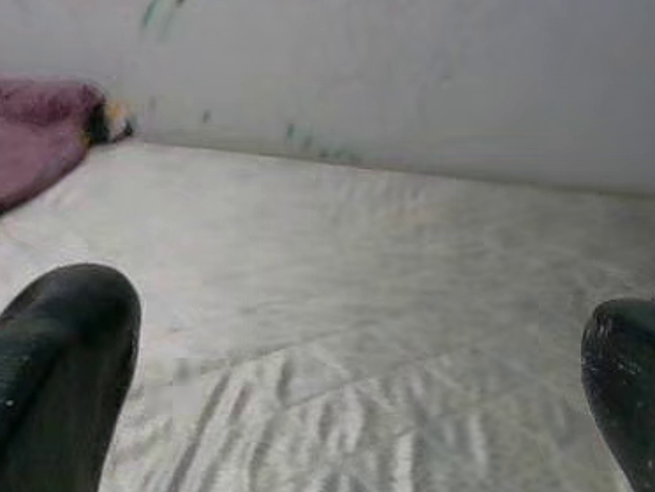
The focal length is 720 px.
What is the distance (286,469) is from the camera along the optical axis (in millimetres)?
657

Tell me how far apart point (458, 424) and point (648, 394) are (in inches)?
26.93

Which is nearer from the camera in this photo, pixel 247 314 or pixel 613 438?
pixel 613 438

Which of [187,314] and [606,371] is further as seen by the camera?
[187,314]

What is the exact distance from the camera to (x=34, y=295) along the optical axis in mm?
87

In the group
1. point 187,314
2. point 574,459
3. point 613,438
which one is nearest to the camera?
point 613,438

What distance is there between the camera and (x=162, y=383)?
76.3 centimetres

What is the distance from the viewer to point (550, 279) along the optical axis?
1.083 meters

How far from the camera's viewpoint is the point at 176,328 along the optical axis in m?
0.866

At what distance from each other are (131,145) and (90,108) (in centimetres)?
11.6

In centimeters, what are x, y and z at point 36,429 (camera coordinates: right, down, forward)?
(-2.8, 1.7, 6.7)

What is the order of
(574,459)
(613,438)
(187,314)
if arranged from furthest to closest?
(187,314) → (574,459) → (613,438)

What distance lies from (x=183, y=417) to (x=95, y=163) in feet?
2.711

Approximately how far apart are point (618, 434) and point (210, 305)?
0.852 m

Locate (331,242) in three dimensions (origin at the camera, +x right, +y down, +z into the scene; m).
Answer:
(0.006, -0.004, 1.143)

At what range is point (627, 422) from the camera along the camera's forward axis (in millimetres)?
91

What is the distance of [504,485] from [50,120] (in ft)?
3.832

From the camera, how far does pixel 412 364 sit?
0.836 metres

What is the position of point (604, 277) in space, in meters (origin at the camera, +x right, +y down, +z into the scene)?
(0.426, 0.050, 1.105)

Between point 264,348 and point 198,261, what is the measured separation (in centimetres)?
25.0

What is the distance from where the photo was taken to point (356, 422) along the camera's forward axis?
2.394 feet

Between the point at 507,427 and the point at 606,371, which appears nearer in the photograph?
the point at 606,371

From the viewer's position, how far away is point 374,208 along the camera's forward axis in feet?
4.238
